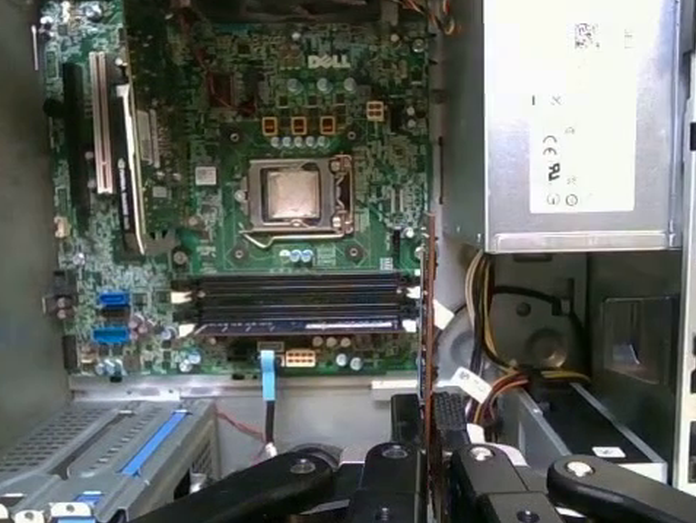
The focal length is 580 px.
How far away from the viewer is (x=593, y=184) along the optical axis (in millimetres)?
228

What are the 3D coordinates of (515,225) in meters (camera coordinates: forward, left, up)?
(0.232, -0.068, 0.015)

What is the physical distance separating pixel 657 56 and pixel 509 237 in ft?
0.303

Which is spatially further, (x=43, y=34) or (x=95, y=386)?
(x=95, y=386)

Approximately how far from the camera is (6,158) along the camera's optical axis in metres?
0.343

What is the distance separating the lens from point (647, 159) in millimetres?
226

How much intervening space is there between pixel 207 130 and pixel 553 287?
0.826ft

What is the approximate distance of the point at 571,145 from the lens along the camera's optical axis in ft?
0.746

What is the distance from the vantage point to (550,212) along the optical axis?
23.0cm

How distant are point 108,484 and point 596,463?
0.245 meters

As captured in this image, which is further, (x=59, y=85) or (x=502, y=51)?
(x=59, y=85)

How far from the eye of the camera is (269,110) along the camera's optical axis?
14.69 inches

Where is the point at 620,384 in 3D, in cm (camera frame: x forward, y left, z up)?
(30.9, -15.1, -6.8)

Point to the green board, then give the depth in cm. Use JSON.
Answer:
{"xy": [206, 219], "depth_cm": 38.2}

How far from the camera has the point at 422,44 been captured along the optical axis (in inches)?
14.25

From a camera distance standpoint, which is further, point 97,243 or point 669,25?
point 97,243

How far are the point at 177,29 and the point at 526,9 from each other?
236mm

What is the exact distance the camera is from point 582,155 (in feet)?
0.746
